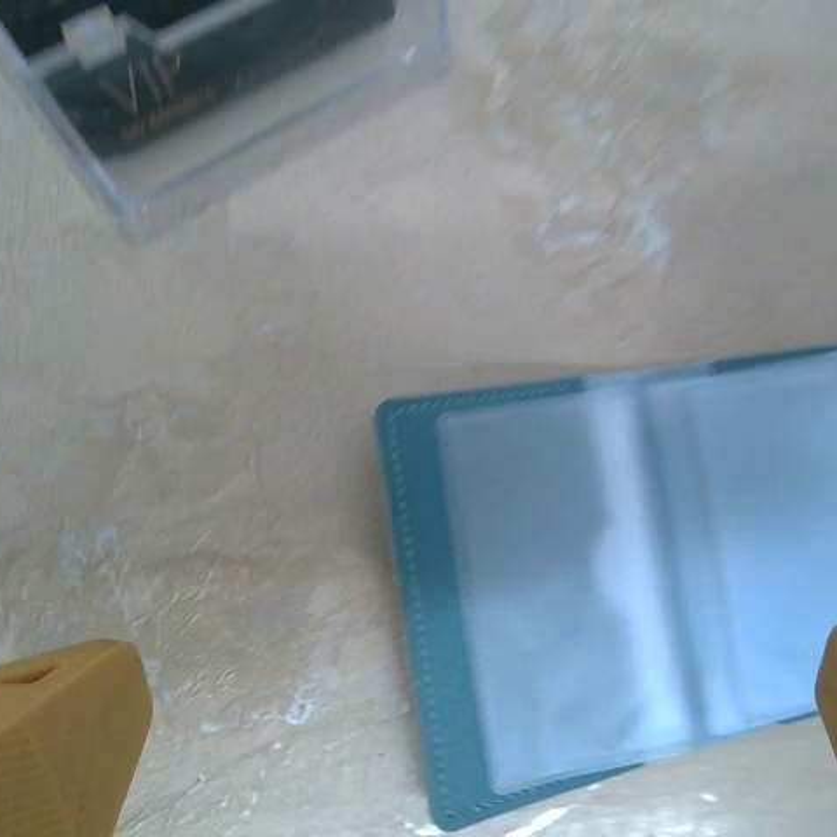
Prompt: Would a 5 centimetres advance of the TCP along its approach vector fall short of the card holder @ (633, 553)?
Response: yes

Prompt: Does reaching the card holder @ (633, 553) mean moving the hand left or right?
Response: right

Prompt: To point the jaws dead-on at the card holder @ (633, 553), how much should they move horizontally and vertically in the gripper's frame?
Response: right: 4.2 centimetres / down: 4.1 centimetres

